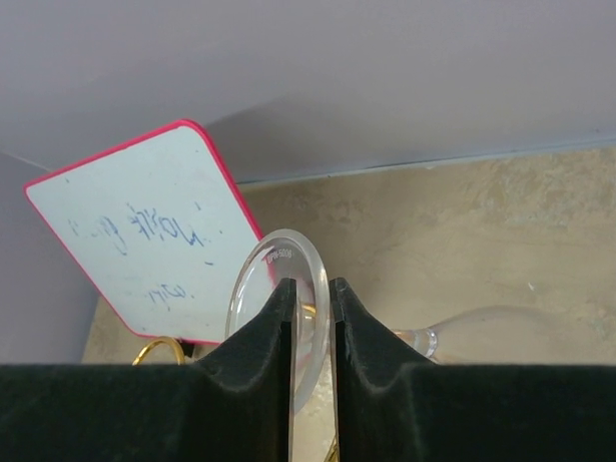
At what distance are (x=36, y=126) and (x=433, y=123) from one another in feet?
1.882

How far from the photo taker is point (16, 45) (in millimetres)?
447

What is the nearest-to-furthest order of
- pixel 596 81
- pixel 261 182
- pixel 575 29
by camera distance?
pixel 575 29, pixel 596 81, pixel 261 182

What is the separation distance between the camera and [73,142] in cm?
69.5

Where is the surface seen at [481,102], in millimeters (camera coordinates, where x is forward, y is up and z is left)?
(406, 121, -163)

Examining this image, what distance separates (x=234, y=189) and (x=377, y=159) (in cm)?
22.5

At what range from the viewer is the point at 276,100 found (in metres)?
0.462

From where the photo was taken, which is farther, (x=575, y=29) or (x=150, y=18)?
(x=150, y=18)

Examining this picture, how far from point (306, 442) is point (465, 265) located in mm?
284

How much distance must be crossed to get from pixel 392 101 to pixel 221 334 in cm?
37.3

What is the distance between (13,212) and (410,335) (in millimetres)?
770

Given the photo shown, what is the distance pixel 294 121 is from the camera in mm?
502

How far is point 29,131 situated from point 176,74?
0.386 meters

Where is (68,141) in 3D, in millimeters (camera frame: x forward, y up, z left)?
(693, 140, 377)

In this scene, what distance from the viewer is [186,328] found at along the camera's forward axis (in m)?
0.634

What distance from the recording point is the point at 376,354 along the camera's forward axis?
8.0 centimetres

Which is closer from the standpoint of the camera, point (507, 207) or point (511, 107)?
point (511, 107)

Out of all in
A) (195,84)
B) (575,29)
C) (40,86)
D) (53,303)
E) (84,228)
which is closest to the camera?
(575,29)

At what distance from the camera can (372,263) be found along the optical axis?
540mm

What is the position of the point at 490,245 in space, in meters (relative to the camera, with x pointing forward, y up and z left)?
(0.460, -0.015, -0.195)

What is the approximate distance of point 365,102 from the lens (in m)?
0.442

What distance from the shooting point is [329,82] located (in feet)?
1.371

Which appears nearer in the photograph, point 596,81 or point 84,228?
point 596,81
